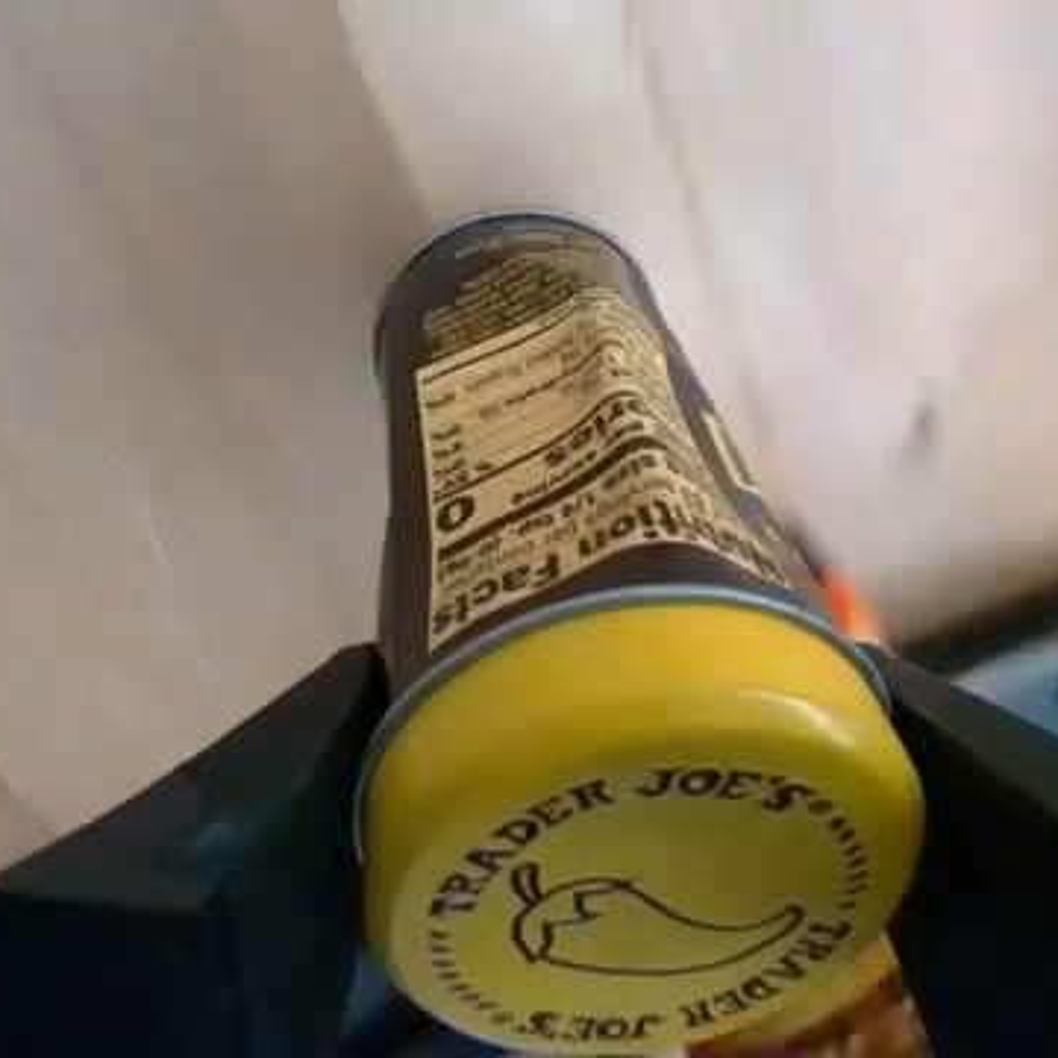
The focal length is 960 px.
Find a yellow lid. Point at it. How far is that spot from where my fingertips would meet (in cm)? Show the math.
Where the fingertips would meet: at (617, 690), depth: about 10.9 cm
Yellow lid: at (648, 809), depth: about 7.2 cm
Ahead = object depth - fingertip depth = 7.2 - 10.9 = -3.7 cm
Right of the fingertips: about -0.1 cm
Down from the fingertips: about 0.3 cm
Distance = sqrt(ahead^2 + right^2 + down^2) = sqrt((-3.7)^2 + (-0.1)^2 + 0.3^2) = 3.7 cm
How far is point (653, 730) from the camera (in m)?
0.07
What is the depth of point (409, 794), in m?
0.07
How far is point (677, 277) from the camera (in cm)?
18.6
